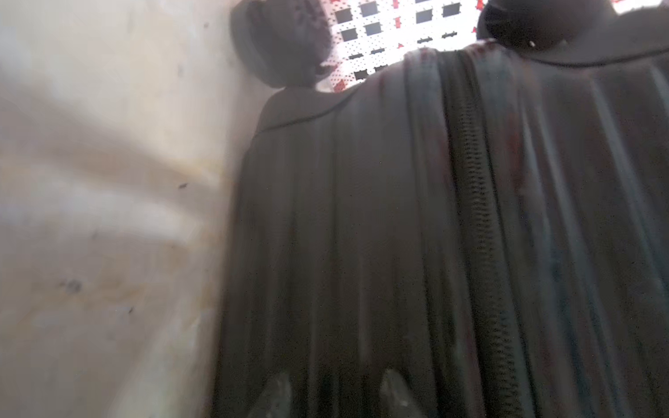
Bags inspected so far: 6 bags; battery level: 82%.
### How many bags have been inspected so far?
6 bags.

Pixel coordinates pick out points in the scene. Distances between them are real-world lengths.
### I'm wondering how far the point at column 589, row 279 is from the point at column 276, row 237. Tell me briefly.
About 10.8 cm apart.

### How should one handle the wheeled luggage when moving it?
One should check that it is fully closed and hold it firmly by a handle rather than pulling on its zipper.

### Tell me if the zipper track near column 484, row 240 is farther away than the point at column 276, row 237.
no

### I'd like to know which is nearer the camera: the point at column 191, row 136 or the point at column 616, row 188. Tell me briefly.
Going with the point at column 616, row 188.

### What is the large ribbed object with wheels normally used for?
It is normally used for carrying clothes and personal belongings while travelling.

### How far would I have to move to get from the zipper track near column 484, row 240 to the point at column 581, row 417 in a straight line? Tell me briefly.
Best guess: 4.8 cm.

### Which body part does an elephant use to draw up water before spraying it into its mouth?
An elephant uses its trunk to draw up water.

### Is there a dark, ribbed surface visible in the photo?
Yes, a dark, ribbed surface is visible in the photo.

